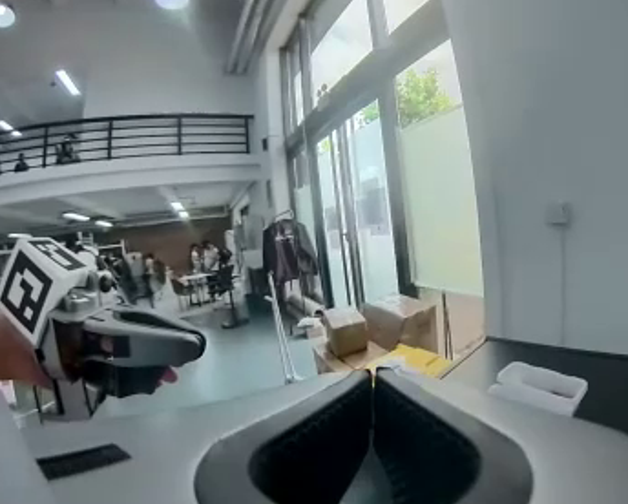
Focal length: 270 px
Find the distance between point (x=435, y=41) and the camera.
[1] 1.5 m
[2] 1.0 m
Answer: 1
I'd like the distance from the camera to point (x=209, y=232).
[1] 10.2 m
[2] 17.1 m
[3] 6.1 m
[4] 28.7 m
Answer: 3
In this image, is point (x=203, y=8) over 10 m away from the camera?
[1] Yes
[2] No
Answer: 2
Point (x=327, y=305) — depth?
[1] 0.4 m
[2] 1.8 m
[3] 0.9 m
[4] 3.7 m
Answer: 4
